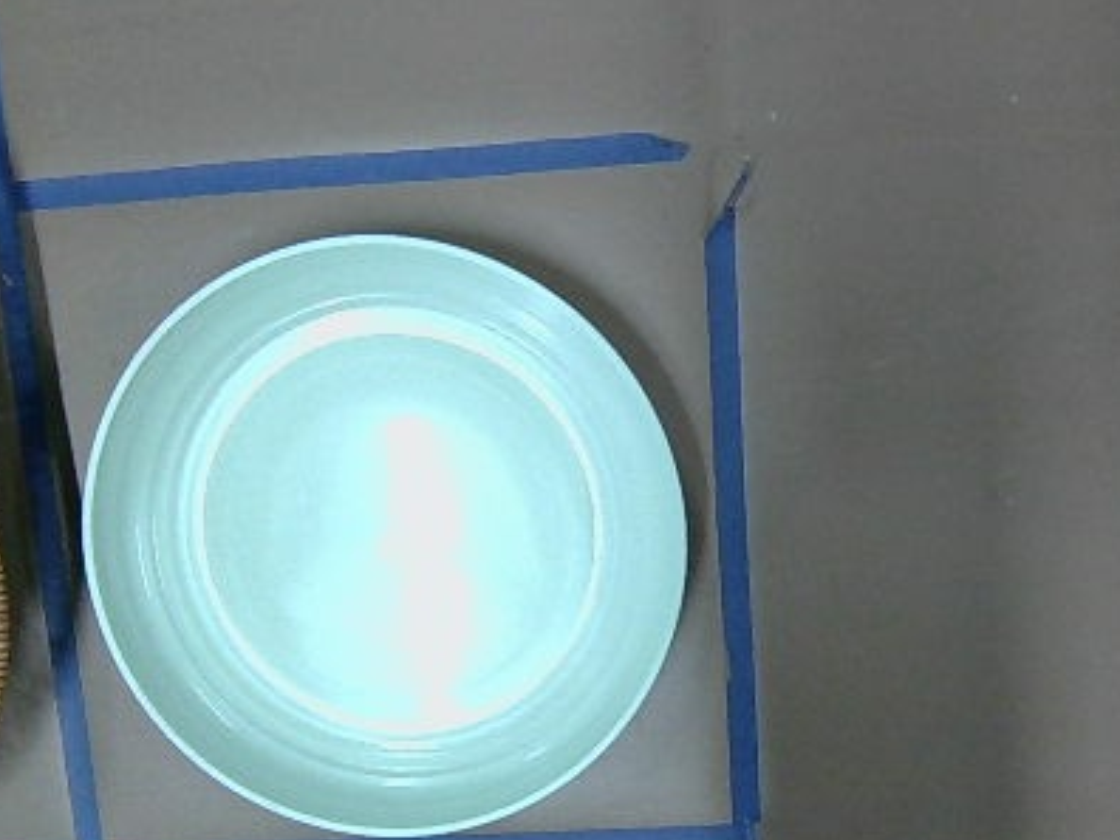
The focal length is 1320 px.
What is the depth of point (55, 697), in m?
0.467
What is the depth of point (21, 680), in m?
0.466
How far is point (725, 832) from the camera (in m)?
0.467
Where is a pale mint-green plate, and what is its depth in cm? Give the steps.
Position in the image: (383, 499)
Edges: (86, 534), (683, 534)
Size in the image = 683 − 86 = 597 px
Real size ≈ 19.3 cm
Depth = focal length × real size / size in the image = 1320 × 19.3 / 597 = 42.7 cm
